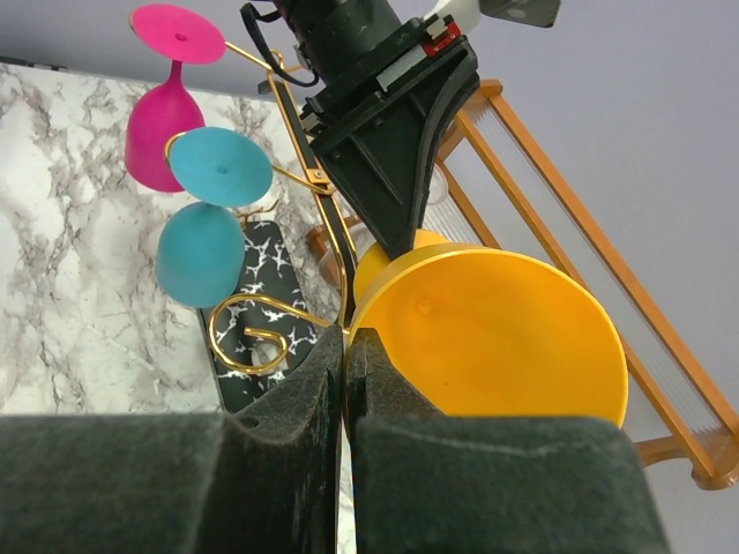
Tell me: point (622,390) or point (310,382), which is nearer the camera? Answer: Point (310,382), I think.
Distance from camera: which is greater, point (685,236) or point (460,96)? Answer: It would be point (685,236).
Could you estimate how far point (499,38) is from the camera? [millimetres] Answer: Maybe 796 millimeters.
What's the camera depth reading for point (408,165)? [millimetres] Answer: 259 millimeters from the camera.
Can you measure point (622,390) to point (310,382)? [millimetres] Answer: roughly 90 millimeters
Straight-line distance, point (685,236) to point (499,38)? [millimetres] Answer: Roughly 473 millimeters in a straight line.
Based on this photo, what's the distance between point (408,165) and point (525,298)? [millimetres] Answer: I'd say 130 millimeters.
Compute the depth of point (525,298) in camera coordinates. [millimetres] Answer: Roughly 155 millimeters from the viewpoint.
